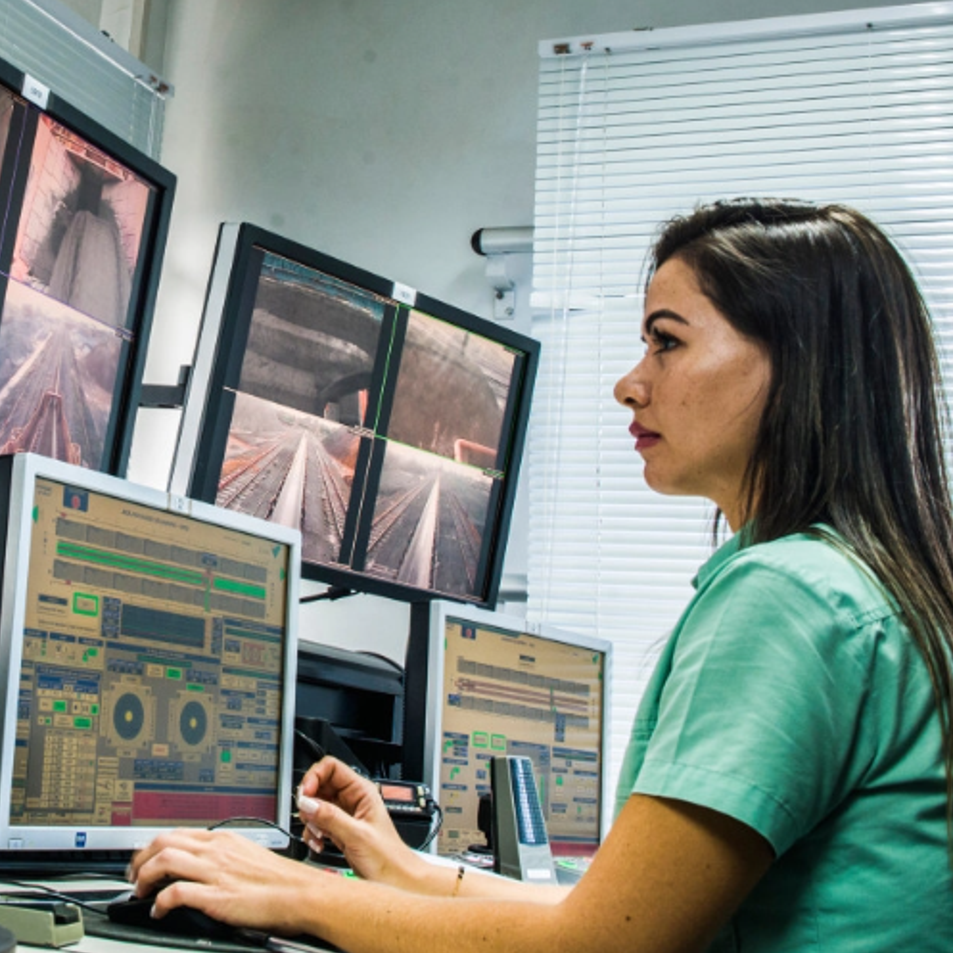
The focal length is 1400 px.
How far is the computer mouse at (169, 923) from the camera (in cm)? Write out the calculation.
Opposite edges: (106, 906), (239, 934)
True size ≈ 10.6 cm
Apparent size = sqrt((239 - 106)^2 + (934 - 906)^2) = 136 px
Distance from the camera = focal length * true size / apparent size = 1400 * 10.6 / 136 = 109.1 cm
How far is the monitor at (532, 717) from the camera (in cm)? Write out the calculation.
Opposite edges: (454, 604), (454, 855)
True size ≈ 38.2 cm
Apparent size = 855 - 604 = 251 px
Distance from the camera = focal length * true size / apparent size = 1400 * 38.2 / 251 = 213.1 cm
